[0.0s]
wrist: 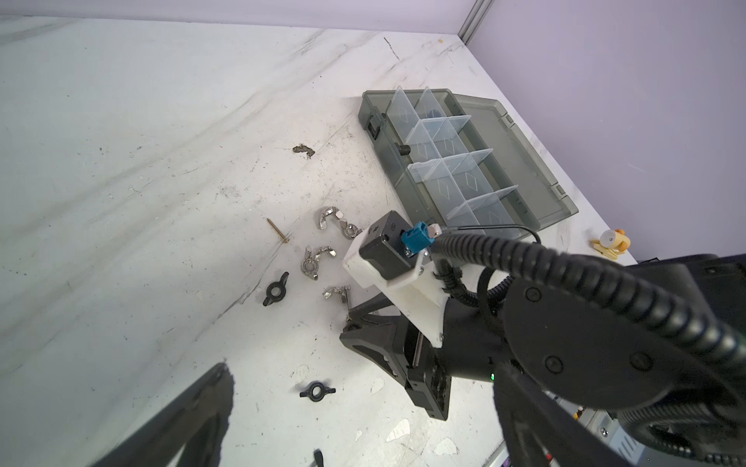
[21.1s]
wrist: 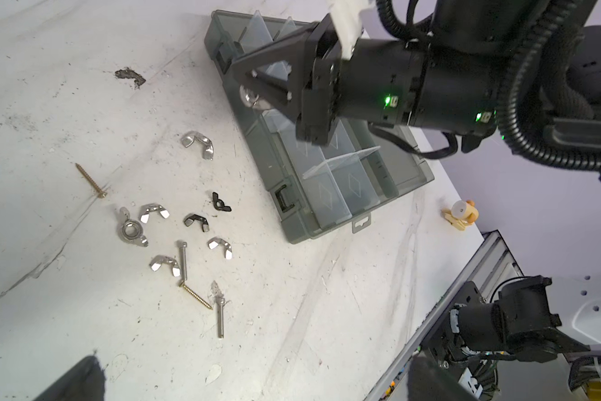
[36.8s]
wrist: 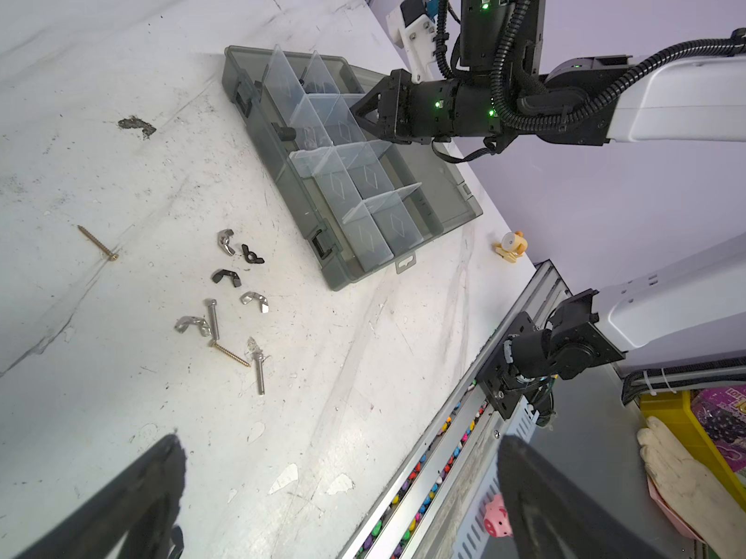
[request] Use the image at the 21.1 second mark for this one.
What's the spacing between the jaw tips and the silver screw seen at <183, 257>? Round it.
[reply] approx. 23 cm
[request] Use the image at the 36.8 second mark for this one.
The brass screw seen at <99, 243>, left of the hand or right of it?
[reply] left
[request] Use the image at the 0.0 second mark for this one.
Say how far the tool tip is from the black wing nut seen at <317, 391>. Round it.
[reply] approx. 21 cm
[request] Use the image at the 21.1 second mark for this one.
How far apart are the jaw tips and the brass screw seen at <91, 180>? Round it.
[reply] approx. 26 cm
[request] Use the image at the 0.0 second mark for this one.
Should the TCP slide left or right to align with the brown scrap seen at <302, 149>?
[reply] left
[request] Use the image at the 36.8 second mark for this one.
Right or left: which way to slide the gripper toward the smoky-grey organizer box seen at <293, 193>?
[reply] left
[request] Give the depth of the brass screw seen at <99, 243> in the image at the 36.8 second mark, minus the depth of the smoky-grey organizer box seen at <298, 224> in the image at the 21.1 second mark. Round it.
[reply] -9 cm
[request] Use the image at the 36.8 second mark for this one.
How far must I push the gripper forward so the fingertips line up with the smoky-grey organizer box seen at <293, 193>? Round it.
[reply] approx. 31 cm
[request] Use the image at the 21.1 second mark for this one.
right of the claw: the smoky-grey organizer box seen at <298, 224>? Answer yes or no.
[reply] yes
